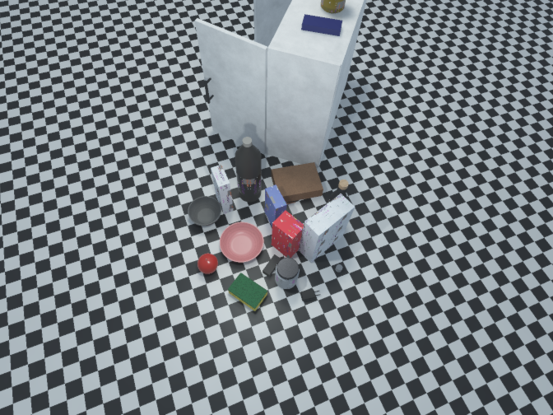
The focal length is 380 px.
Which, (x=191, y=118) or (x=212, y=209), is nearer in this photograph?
(x=212, y=209)

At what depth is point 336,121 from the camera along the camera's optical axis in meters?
1.67

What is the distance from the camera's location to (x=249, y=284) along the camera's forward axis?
1.25 m

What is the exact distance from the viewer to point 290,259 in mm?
1230

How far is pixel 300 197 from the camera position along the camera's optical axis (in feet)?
4.75

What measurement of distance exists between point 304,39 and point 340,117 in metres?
0.58

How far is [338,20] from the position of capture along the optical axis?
1.17 metres

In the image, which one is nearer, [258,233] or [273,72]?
[273,72]

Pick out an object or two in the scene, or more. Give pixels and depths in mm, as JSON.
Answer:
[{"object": "sponge", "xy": [248, 291], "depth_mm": 1243}, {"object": "bowl", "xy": [204, 211], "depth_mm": 1423}, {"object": "block", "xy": [271, 265], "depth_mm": 1307}]

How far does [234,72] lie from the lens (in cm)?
126.8

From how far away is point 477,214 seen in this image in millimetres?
1460

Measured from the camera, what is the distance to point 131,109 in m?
1.66

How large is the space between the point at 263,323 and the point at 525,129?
142.9cm

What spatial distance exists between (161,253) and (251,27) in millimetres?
1283

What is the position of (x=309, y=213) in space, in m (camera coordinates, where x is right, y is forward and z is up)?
(0.123, 1.437, -0.023)

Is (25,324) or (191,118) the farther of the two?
(191,118)

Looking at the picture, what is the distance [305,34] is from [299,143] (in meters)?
0.40

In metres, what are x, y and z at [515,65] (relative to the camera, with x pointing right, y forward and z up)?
(1.196, 1.894, 0.710)
